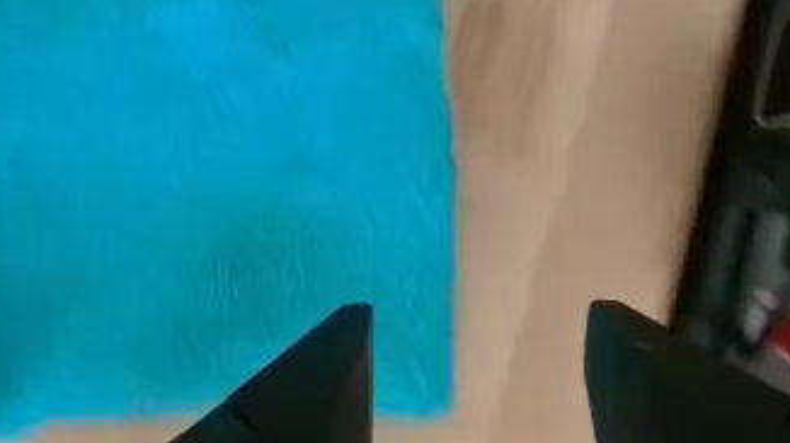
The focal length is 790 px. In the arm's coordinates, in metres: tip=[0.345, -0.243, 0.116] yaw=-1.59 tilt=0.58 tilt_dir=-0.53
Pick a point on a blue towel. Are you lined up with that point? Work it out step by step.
Blue towel: at (165, 165)
Going straight down, the gripper lands at: (311, 337)
Offset right in the picture ≈ -0.042 m
Offset up in the picture ≈ 0.046 m
Picture right, in the arm's axes = (cos(yaw), sin(yaw)) = (cos(-1.59), sin(-1.59)) = (-0.019, -1.000)
Picture up, in the arm's axes = (-sin(yaw), cos(yaw)) = (1.000, -0.019)
Move = offset right · picture right + offset up · picture up = -0.042 · (-0.019, -1.000) + 0.046 · (1.000, -0.019) = (0.047, 0.041) m
Goal = tip + move = (0.345, -0.243) + (0.047, 0.041) = (0.392, -0.202) m
Length of the move = √(0.047² + 0.041²) = 0.062 m
Lined up (within 0.02 m)? 0.062 ≥ 0.02, so no
